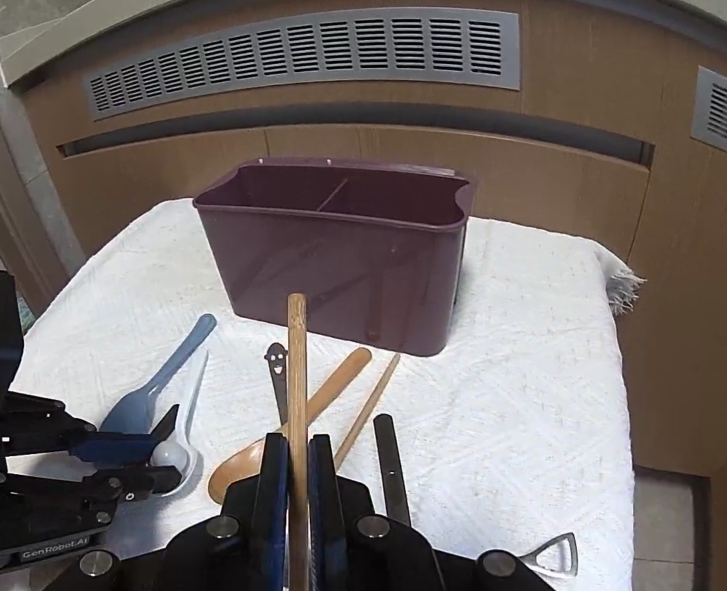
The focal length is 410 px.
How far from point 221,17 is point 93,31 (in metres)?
0.196

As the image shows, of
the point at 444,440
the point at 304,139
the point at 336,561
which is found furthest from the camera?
the point at 304,139

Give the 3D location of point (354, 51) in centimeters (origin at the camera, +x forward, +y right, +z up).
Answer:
(37.2, 0.1, 25.3)

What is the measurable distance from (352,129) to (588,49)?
10.71 inches

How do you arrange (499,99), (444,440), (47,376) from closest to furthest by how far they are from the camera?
(444,440), (47,376), (499,99)

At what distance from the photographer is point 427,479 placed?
0.214 m

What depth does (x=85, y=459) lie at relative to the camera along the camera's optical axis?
178 mm

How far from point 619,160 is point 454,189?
233mm

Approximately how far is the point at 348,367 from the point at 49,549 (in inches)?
8.32

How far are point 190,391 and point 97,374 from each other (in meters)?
0.095

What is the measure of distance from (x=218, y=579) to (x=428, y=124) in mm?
437

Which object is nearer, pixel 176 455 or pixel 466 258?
pixel 176 455

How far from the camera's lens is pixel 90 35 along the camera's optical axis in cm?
38.3

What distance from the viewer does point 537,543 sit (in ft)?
0.580

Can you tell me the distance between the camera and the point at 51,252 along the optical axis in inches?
25.14

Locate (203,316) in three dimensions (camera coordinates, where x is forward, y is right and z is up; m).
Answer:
(0.326, -0.134, -0.017)

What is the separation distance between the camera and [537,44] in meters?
0.314

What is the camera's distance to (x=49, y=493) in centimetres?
12.3

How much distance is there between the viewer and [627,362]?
1.593 ft

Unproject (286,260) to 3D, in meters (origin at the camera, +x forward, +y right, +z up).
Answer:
(0.272, -0.051, 0.024)

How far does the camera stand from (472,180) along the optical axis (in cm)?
27.5

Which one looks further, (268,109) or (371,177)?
(268,109)

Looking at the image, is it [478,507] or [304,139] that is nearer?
[478,507]
